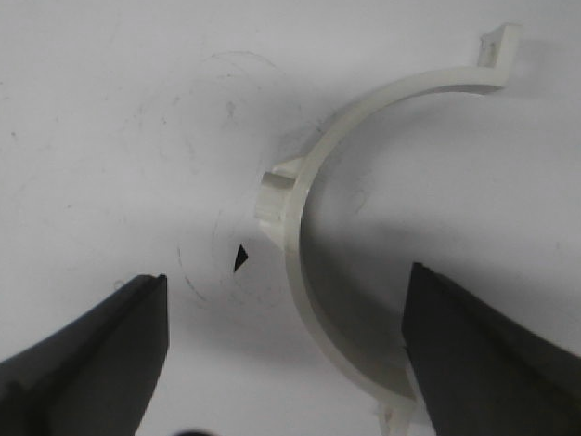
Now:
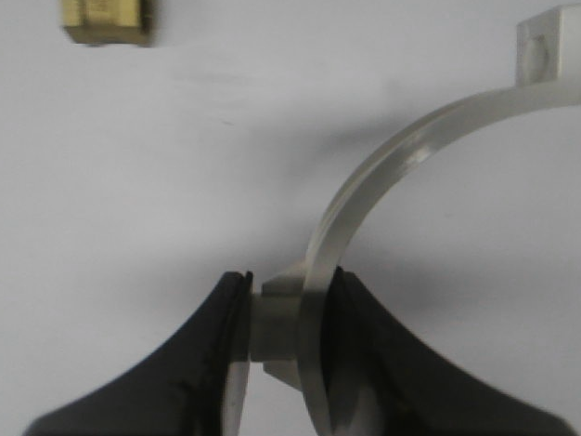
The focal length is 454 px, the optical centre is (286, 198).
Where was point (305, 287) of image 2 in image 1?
moved
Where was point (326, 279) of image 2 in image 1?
moved
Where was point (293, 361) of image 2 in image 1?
moved
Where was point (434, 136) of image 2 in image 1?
moved
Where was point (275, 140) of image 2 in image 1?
out of view
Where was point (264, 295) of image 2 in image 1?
on the gripper
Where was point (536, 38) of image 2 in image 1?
moved
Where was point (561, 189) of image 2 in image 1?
out of view
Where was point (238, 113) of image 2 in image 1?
out of view
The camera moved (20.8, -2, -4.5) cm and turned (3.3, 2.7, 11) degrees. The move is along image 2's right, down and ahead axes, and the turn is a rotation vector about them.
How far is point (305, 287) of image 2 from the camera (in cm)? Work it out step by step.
In image 1: it moved, so can't triangulate
Depth by eye ≈ 11.3 cm
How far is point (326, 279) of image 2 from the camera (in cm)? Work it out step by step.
In image 1: it moved, so can't triangulate
Depth by eye ≈ 11.3 cm
